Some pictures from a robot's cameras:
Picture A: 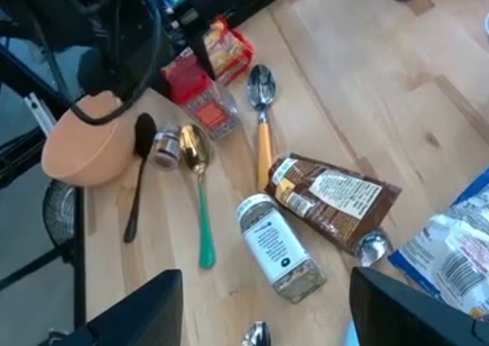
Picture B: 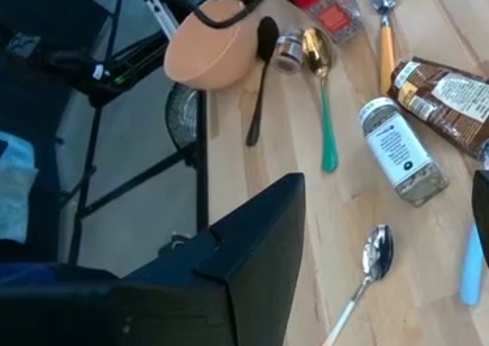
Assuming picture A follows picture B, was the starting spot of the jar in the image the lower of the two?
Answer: no
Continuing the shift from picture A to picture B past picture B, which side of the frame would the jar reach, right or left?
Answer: right
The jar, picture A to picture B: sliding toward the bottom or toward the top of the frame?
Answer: toward the top
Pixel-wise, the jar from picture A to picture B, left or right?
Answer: right
